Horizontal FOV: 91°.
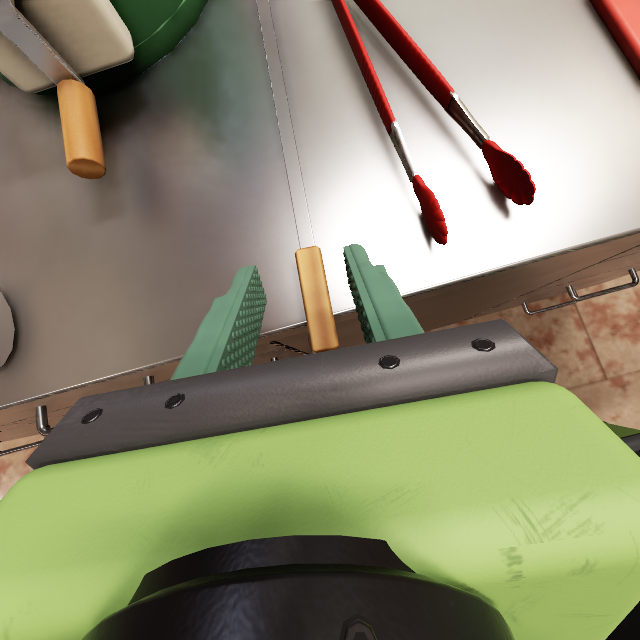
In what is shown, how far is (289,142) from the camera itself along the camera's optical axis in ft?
0.854

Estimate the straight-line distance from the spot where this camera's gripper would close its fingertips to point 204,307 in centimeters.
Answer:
10.5

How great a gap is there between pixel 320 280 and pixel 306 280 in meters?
0.010

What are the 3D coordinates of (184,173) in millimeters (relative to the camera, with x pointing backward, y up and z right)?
(-268, 126, -117)

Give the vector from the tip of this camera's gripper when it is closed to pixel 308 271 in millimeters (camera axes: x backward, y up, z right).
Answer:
(-46, 9, 1)

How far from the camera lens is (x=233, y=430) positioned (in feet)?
0.208

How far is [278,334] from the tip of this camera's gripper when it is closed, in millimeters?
76

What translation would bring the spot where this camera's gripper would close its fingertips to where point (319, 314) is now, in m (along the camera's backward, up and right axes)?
(-0.040, -0.023, 0.009)

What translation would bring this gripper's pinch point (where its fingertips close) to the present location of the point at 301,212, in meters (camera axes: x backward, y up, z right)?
(-0.066, 0.059, -0.005)

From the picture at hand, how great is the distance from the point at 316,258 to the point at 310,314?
0.139ft

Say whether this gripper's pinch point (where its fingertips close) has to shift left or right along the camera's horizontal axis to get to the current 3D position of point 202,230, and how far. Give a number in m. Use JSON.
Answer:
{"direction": "left", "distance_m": 0.088}

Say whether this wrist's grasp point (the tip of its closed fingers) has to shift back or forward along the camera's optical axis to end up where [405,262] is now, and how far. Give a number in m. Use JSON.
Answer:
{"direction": "forward", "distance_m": 0.054}

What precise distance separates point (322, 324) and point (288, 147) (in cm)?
15.5

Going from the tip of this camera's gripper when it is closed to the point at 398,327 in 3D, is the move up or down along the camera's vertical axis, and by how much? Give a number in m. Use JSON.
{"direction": "down", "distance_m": 0.029}

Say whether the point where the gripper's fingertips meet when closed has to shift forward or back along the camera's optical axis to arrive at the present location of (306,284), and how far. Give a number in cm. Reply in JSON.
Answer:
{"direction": "forward", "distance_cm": 4.4}

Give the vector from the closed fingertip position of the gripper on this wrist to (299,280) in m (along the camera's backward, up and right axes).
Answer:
(-0.048, 0.002, -0.005)

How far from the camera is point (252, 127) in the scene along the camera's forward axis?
0.269 meters

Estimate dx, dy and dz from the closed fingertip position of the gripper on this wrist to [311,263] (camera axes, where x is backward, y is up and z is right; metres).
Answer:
(-0.046, 0.015, 0.004)

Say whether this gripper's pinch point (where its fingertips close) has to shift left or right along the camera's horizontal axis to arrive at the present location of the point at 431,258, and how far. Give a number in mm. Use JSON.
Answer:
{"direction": "right", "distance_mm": 95}

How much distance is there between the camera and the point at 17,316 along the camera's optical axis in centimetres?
26.2
